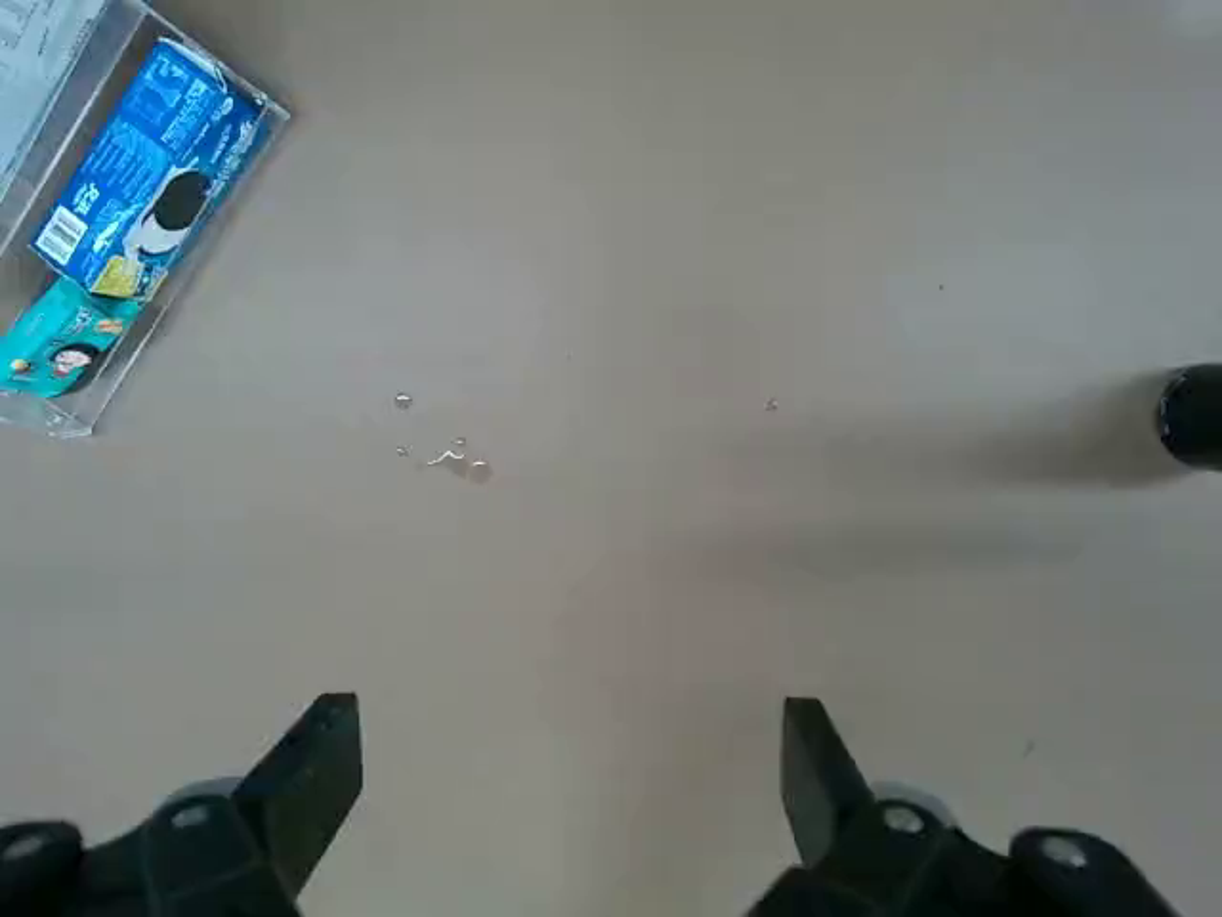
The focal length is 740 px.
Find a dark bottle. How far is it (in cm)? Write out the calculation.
Location: (1192, 413)
Edge pixels: (1188, 365), (1188, 465)
Size in pixels = 465 - 365 = 100 px
Actual size: about 7.9 cm
Distance = focal length * actual size / size in pixels = 740 * 7.9 / 100 = 58.5 cm
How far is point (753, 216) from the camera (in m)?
0.578
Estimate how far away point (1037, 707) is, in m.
0.626
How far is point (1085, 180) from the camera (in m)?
0.570
